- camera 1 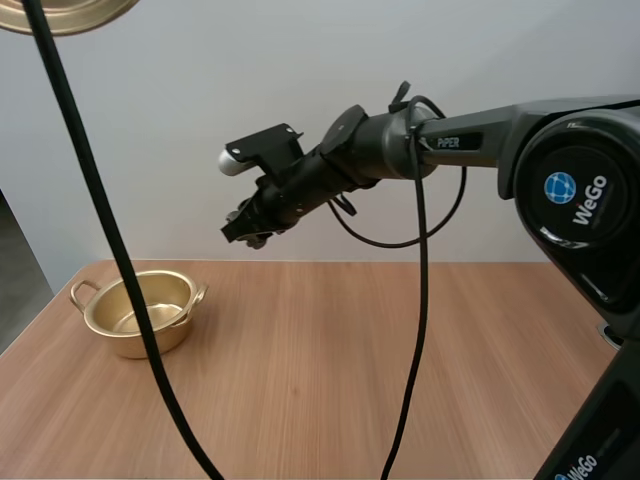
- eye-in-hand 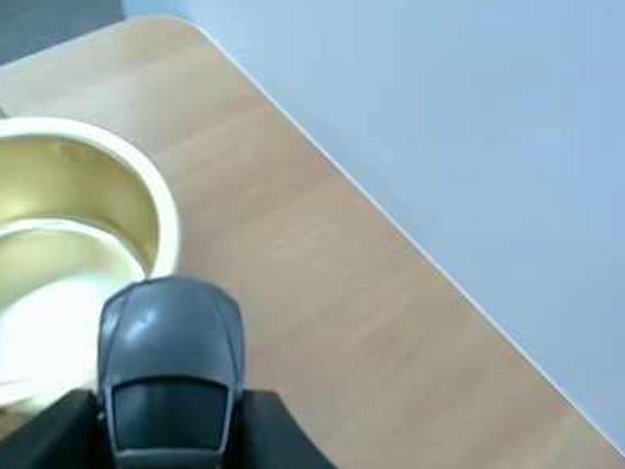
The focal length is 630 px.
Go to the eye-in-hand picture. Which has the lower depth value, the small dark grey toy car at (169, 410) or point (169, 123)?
The small dark grey toy car at (169, 410) is closest.
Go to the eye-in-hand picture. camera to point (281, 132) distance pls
Looks like 16.9 inches.
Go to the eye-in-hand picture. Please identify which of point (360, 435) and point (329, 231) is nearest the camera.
Point (360, 435) is nearer the lens.
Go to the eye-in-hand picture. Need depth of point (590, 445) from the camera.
About 12.7 inches from the camera.
